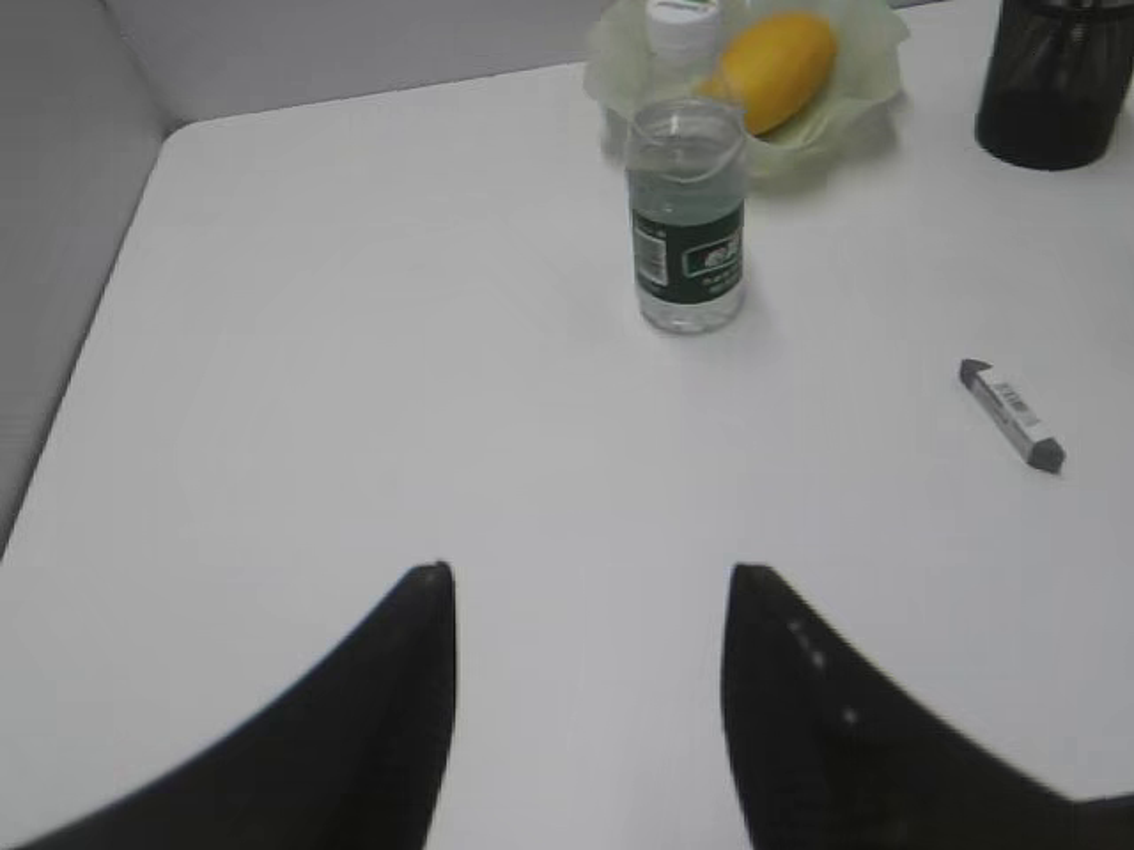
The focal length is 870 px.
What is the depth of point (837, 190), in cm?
54.5
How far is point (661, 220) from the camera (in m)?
0.42
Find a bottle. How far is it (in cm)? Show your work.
Position in the image: (686, 177)
Endpoints: (626, 167), (743, 167)
Size in pixels = 743 − 626 = 117 px
Actual size ≈ 5.5 cm
Depth = focal length × actual size / size in pixels = 870 × 5.5 / 117 = 40.9 cm
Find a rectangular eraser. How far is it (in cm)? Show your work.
Position in the image: (998, 397)
Endpoints: (968, 359), (1058, 471)
Size in pixels = √((1058 − 968)² + (471 − 359)²) = 144 px
Actual size ≈ 6.5 cm
Depth = focal length × actual size / size in pixels = 870 × 6.5 / 144 = 39.3 cm
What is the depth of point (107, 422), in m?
0.48
